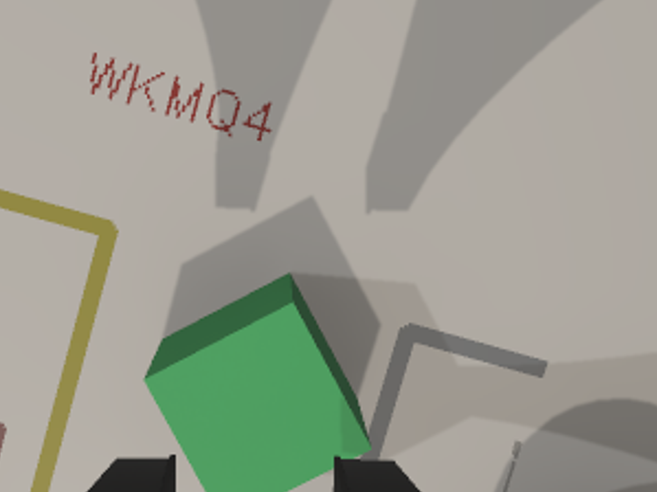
Operator: What's the depth of the block near <255, 398> in this frame?
Options: 9.0 cm | 61.8 cm | 17.1 cm | 32.5 cm
Robot: 17.1 cm
Operator: Point <427, 84> is how far from the camera?
Options: 5.8 cm | 10.6 cm | 19.3 cm
Robot: 19.3 cm
Operator: What depth would a depth sensor at the camera report for point <502, 312>?
Options: 30.2 cm | 45.4 cm | 20.1 cm | 13.4 cm
Robot: 20.1 cm
Operator: Estimate the distance that separates the block near <255, 398> and point <453, 385>.
Options: 1.7 cm | 4.9 cm | 2.9 cm | 1.0 cm
Robot: 4.9 cm
Operator: How far back from the lens is point <187, 385>?
Options: 8.1 cm | 17.0 cm | 35.7 cm
Robot: 17.0 cm
Operator: Does point <453, 385> fall at a range of less than 29 cm from the camera?
Options: Yes | No
Robot: Yes
Operator: depth of point <379, 403>
Options: 13.4 cm | 8.9 cm | 20.2 cm
Robot: 20.2 cm
